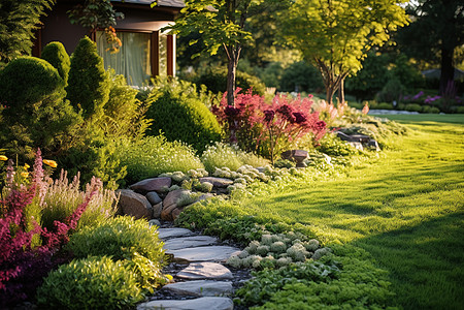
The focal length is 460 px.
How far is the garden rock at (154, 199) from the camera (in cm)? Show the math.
Opposite edges: (149, 191), (157, 203)
Physical size ≈ 21.4 cm
Apparent size = √((157 - 149)² + (203 - 191)²) = 14 px
Distance from the camera = focal length · physical size / apparent size = 460 · 21.4 / 14 = 703.1 cm
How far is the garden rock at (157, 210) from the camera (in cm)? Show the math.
Opposite edges: (157, 203), (157, 218)
Physical size ≈ 21.1 cm
Apparent size = 218 - 203 = 15 px
Distance from the camera = focal length · physical size / apparent size = 460 · 21.1 / 15 = 647.1 cm
